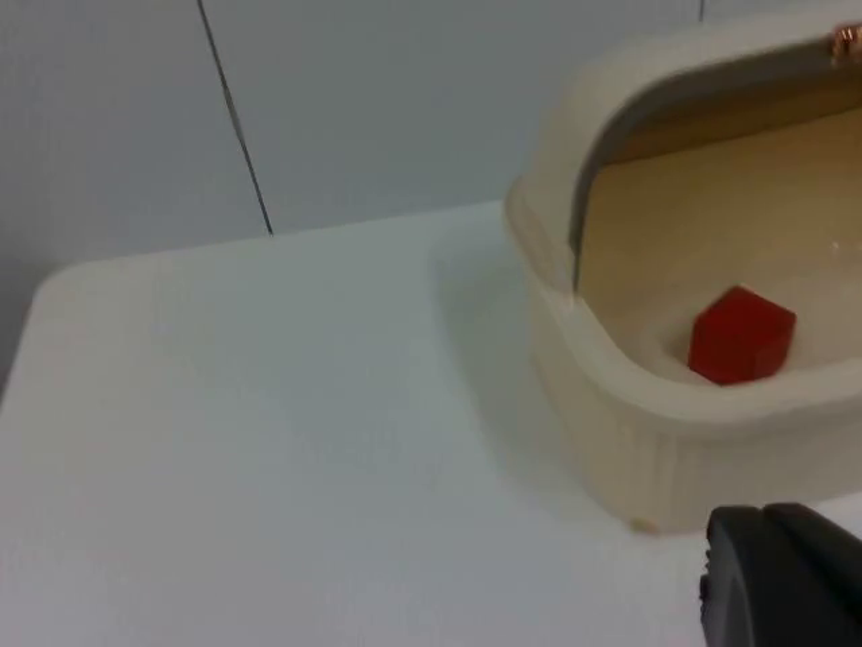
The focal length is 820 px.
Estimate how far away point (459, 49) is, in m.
0.669
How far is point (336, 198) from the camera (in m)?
0.751
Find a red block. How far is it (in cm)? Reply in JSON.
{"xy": [740, 333], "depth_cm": 56.4}
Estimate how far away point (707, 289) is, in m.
0.657
